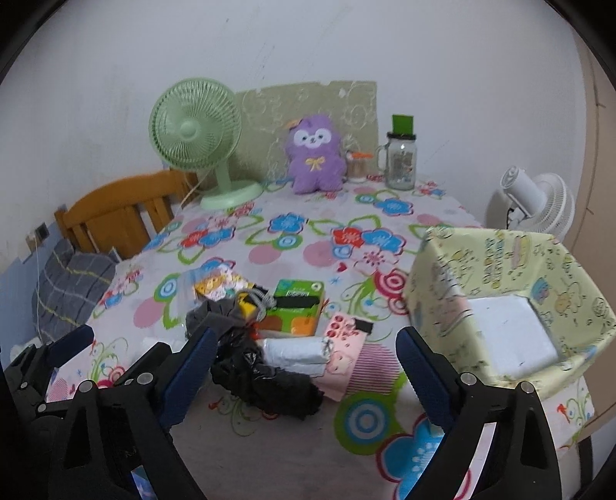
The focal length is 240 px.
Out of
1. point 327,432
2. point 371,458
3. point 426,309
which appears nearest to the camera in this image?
point 371,458

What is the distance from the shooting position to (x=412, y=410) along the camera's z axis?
15.6 cm

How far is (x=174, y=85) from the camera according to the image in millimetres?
327

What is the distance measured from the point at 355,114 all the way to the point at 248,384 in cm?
66.0

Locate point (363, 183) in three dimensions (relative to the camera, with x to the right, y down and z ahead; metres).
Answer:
(0.151, -0.211, 0.586)

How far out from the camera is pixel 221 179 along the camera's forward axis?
55.7cm

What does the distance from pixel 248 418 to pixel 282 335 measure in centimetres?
8.6

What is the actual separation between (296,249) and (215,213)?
0.28 metres

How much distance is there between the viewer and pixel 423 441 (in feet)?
0.43

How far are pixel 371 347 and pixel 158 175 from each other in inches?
30.51

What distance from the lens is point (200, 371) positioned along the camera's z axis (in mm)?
88

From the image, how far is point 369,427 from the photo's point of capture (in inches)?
5.95

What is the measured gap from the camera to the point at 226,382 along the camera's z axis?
17.2 cm

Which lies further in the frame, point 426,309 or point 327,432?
point 426,309

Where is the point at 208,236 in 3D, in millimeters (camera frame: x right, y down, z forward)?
(-191, -53, 435)

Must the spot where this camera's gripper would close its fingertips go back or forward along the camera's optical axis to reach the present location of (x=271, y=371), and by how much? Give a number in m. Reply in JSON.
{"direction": "forward", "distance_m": 0.035}

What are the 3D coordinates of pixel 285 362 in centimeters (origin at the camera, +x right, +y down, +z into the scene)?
(-1.8, 8.5, 19.1)

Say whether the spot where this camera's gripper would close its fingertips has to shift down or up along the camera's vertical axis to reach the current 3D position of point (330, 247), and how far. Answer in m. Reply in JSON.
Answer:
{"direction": "up", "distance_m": 0.061}

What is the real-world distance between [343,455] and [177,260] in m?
0.38

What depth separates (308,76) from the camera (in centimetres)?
49.1

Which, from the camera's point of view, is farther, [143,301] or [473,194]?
[473,194]

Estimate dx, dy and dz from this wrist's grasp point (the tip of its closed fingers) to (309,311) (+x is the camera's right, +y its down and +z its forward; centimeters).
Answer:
(0.3, 1.0, 9.8)

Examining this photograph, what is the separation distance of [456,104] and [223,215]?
2.404 ft

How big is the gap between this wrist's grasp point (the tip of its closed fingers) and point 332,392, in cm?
8.8

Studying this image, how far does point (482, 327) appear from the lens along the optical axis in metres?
0.20

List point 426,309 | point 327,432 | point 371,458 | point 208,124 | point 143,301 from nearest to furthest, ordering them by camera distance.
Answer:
1. point 371,458
2. point 327,432
3. point 426,309
4. point 143,301
5. point 208,124

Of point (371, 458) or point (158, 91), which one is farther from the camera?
point (158, 91)
